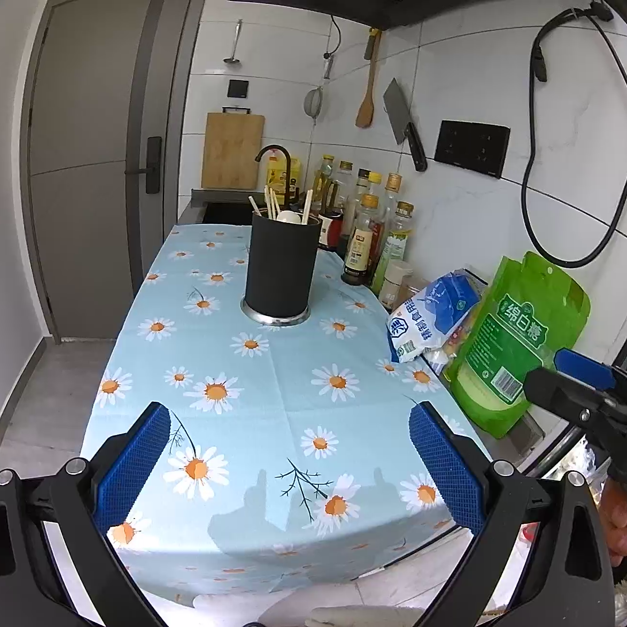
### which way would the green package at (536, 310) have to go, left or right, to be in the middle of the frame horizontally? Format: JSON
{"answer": "left"}

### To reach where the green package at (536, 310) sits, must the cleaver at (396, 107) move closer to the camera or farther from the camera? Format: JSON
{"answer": "closer"}

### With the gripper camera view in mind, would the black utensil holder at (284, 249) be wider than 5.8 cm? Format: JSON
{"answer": true}

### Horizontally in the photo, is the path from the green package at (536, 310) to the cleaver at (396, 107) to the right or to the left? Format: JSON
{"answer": "left"}

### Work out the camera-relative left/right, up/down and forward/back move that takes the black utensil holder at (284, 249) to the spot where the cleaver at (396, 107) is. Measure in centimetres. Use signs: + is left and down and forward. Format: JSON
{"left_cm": -25.8, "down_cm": -40.6, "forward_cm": 12.8}

